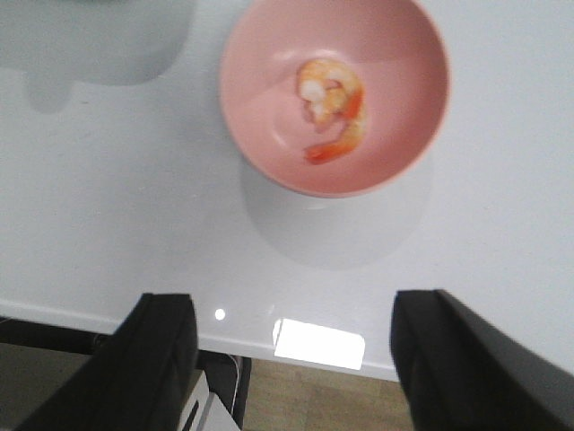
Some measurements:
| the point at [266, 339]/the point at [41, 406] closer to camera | point at [41, 406] |
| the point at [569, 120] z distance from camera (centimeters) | 33.1 |
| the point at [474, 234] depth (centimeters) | 31.8 |
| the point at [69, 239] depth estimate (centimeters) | 29.8 |
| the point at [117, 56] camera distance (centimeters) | 31.2 |
